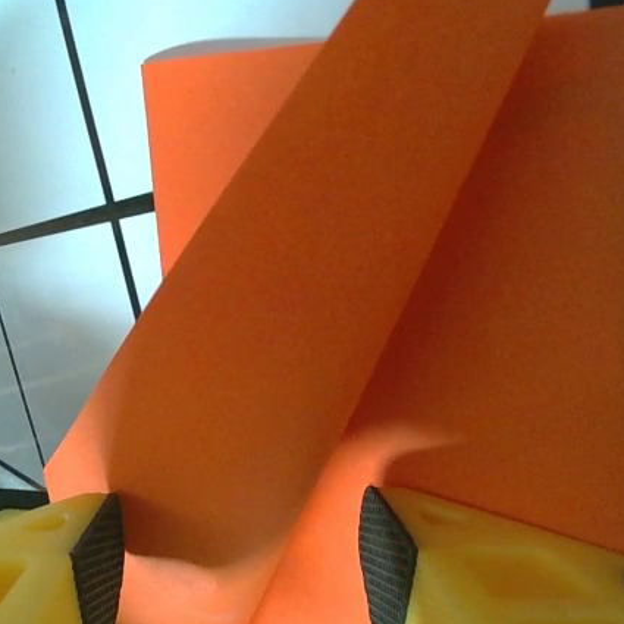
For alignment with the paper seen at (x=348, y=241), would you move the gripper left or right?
Right
